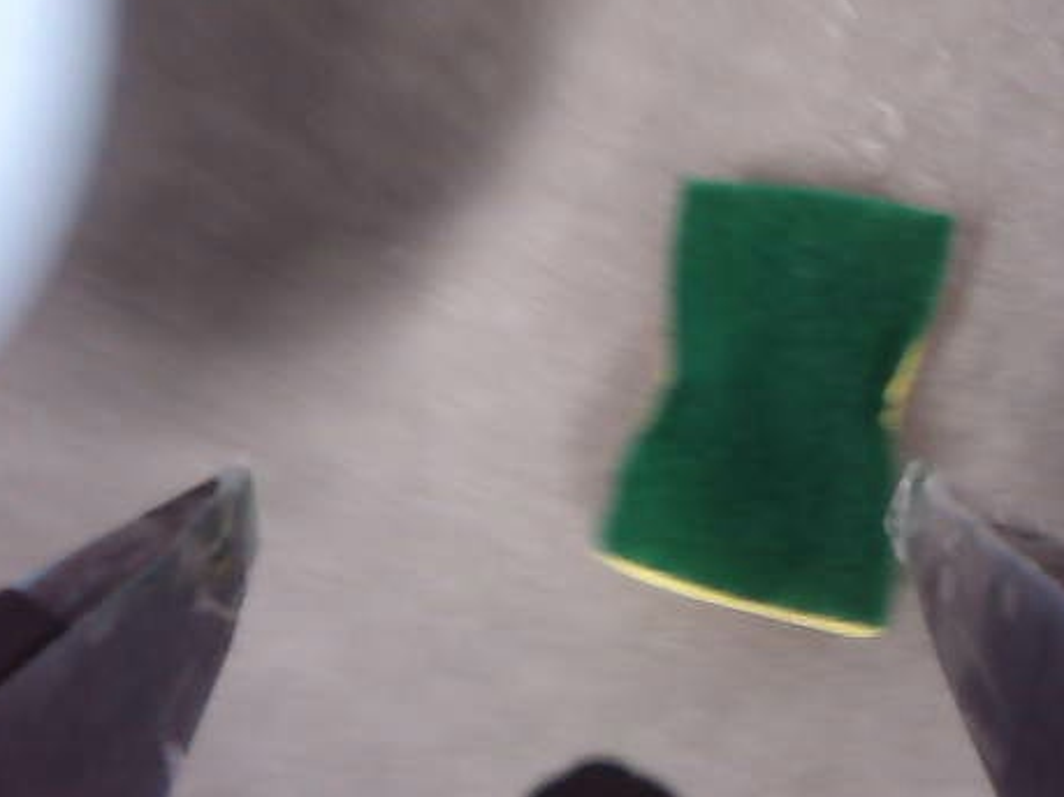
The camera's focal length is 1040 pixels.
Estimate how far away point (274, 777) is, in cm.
27.4
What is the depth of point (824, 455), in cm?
24.2
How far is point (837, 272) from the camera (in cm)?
25.2
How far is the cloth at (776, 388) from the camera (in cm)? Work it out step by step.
True span ~ 10.1 cm
Edges: (738, 607), (811, 189)
Span in pixels = sqrt((811 - 738)**2 + (607 - 189)**2) = 424 px
Distance from the camera = focal length * true span / span in pixels = 1040 * 10.1 / 424 = 24.8 cm
